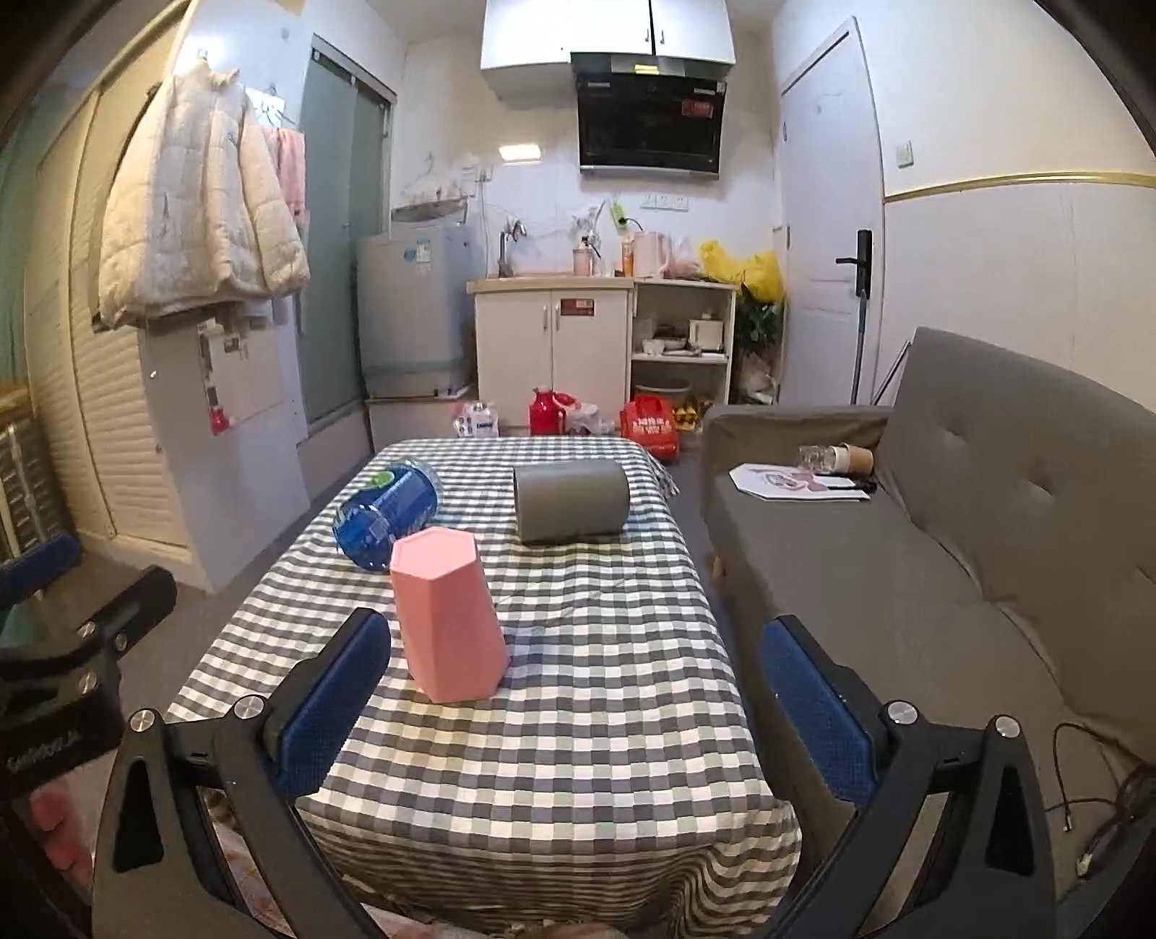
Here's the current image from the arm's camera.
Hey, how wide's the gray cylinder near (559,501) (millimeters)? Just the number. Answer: 72
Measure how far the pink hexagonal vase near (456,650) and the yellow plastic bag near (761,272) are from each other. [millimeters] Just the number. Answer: 2155
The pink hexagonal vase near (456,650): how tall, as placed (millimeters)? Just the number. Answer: 93
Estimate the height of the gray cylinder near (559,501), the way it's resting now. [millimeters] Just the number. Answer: 63
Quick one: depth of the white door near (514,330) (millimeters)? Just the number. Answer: 1916
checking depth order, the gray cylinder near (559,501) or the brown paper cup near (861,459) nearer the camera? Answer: gray cylinder
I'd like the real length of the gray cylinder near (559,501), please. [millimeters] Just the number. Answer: 102
